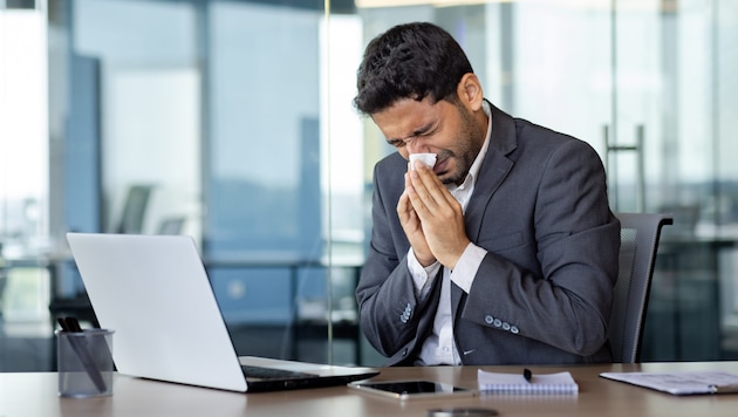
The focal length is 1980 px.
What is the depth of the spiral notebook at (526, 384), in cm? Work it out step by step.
Opposite edges: (477, 381), (577, 383)
Actual size across the line of sight ≈ 14.9 cm
Apparent size = √((577 − 477)² + (383 − 381)²) = 100 px
Distance = focal length × actual size / apparent size = 1980 × 14.9 / 100 = 295.0 cm
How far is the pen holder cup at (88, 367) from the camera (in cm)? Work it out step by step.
Opposite edges: (85, 329), (84, 397)
Actual size across the line of sight ≈ 10.3 cm
Apparent size = √((85 − 84)² + (397 − 329)²) = 68 px
Distance = focal length × actual size / apparent size = 1980 × 10.3 / 68 = 299.9 cm
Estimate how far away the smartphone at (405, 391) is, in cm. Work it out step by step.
Opposite edges: (348, 385), (476, 393)
Actual size across the line of sight ≈ 19.0 cm
Apparent size = √((476 − 348)² + (393 − 385)²) = 128 px
Distance = focal length × actual size / apparent size = 1980 × 19.0 / 128 = 293.9 cm
